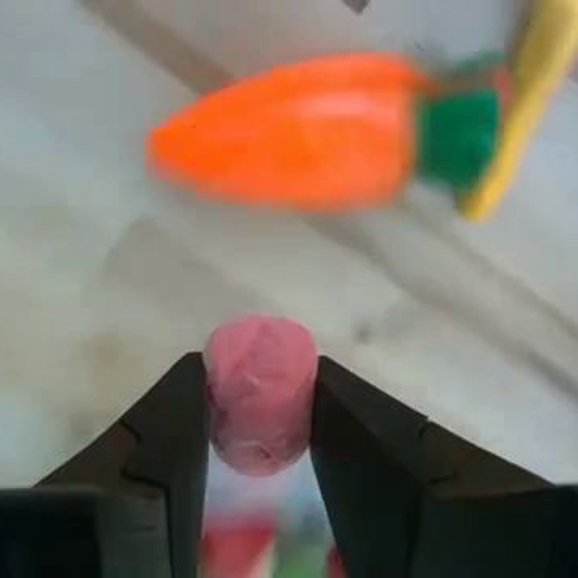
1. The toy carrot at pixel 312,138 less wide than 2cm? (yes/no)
no
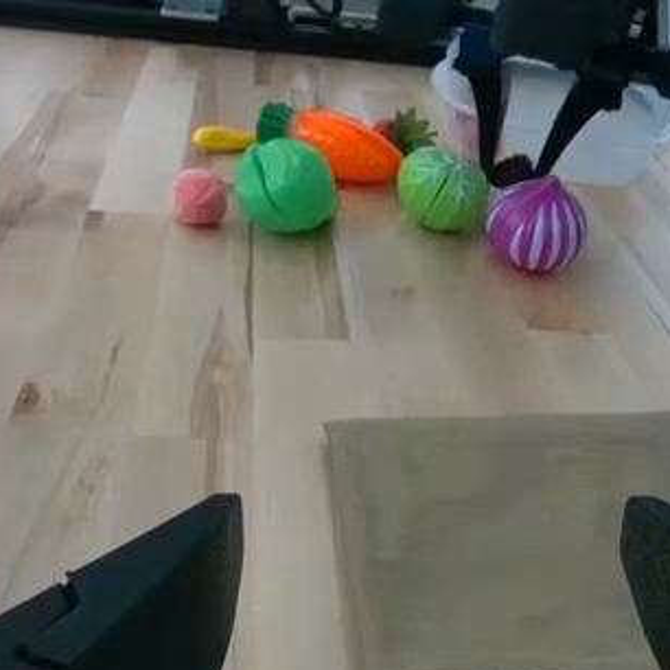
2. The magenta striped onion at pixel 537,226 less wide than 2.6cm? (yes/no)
no
